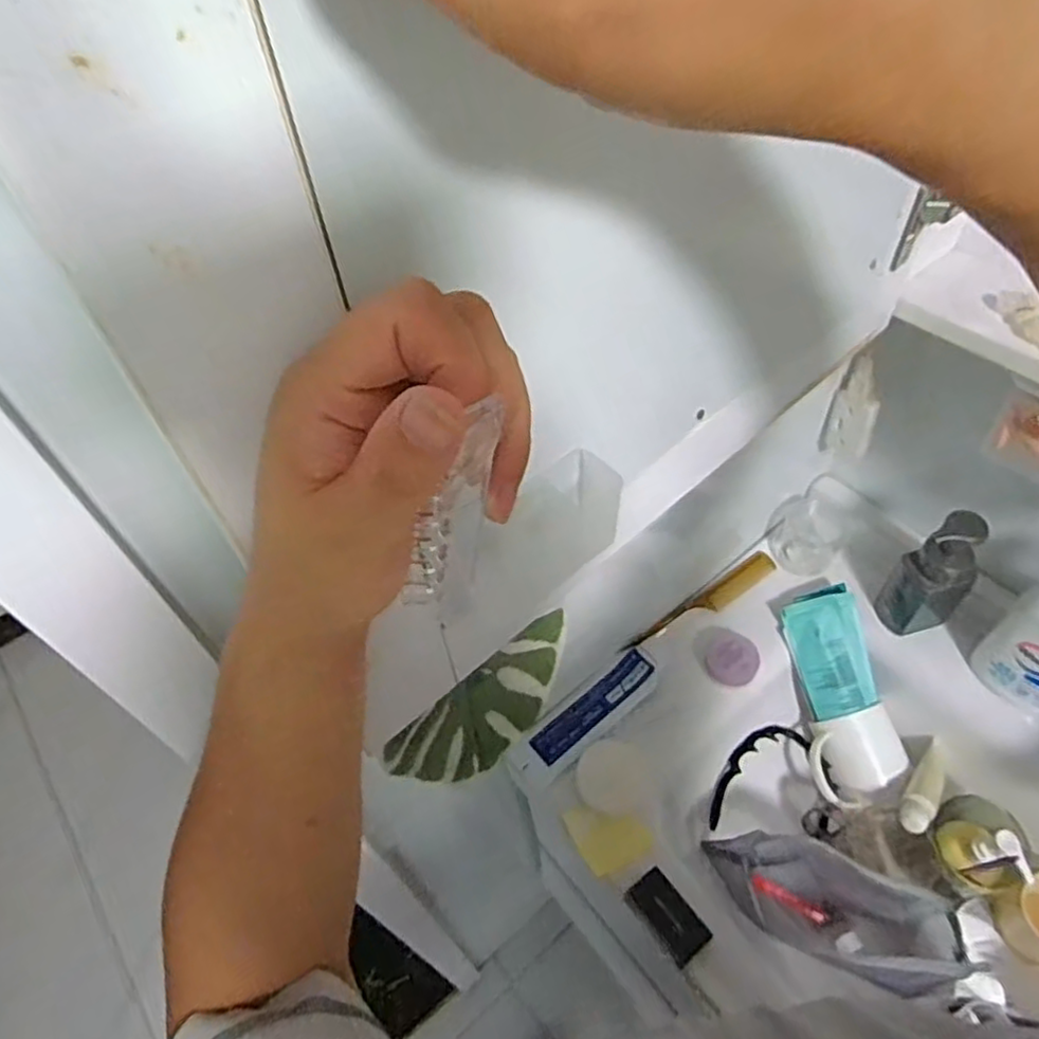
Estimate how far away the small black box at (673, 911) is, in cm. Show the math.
Opposite edges: (638, 879), (697, 954)
Physical span: about 7.9 cm
Span in pixels = sqrt((697 - 638)^2 + (954 - 879)^2) = 95 px
Focal length: about 710 px
Distance from the camera = focal length * physical span / span in pixels = 710 * 7.9 / 95 = 59.0 cm
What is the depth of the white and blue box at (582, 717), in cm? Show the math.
Opposite edges: (516, 781), (652, 658)
Physical span: about 18.1 cm
Span in pixels = sqrt((652 - 516)^2 + (781 - 658)^2) = 183 px
Distance from the camera = focal length * physical span / span in pixels = 710 * 18.1 / 183 = 70.2 cm
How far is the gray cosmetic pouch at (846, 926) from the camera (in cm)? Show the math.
Opposite edges: (700, 846), (989, 978)
Physical span: about 29.8 cm
Span in pixels = sqrt((989 - 700)^2 + (978 - 846)^2) = 318 px
Distance from the camera = focal length * physical span / span in pixels = 710 * 29.8 / 318 = 66.5 cm
